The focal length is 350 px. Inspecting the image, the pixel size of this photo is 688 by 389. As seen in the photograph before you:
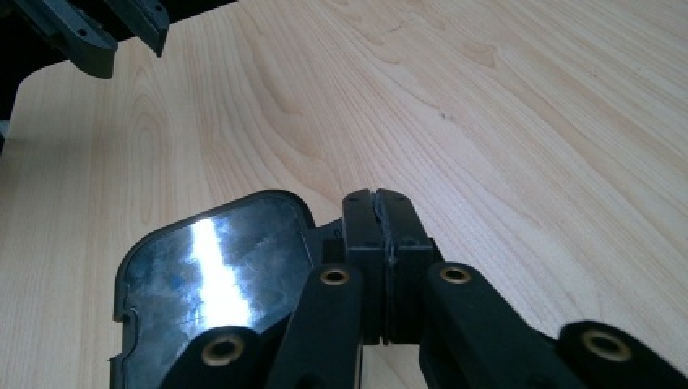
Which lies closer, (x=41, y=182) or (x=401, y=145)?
(x=401, y=145)

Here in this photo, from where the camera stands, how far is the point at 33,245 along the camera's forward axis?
0.251 metres

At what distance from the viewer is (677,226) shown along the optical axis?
0.194 m

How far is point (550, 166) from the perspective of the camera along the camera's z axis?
0.744 ft

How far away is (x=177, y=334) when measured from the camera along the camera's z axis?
0.109m

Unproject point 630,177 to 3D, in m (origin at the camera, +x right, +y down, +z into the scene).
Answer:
(0.176, -0.010, 0.214)

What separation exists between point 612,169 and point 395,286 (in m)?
0.215

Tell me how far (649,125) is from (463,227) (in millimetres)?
149

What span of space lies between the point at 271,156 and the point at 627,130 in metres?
0.246

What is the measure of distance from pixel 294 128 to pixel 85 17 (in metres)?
0.149

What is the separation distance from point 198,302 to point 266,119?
20.0cm

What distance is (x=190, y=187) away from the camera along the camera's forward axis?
26.1cm

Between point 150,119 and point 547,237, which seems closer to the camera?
point 547,237

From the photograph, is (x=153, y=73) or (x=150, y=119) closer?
(x=150, y=119)

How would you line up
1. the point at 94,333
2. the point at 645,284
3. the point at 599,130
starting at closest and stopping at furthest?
the point at 645,284, the point at 94,333, the point at 599,130

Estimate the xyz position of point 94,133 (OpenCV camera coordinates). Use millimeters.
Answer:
(-221, -54, 311)

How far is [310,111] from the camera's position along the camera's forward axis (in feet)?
0.945

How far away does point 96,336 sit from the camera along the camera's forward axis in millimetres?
207

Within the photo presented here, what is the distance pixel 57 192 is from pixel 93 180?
2.9cm

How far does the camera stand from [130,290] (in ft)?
0.396

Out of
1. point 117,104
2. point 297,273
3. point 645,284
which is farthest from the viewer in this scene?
point 117,104

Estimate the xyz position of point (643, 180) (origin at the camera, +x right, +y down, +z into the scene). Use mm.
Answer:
(182, -8, 212)

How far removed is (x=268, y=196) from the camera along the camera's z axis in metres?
0.136
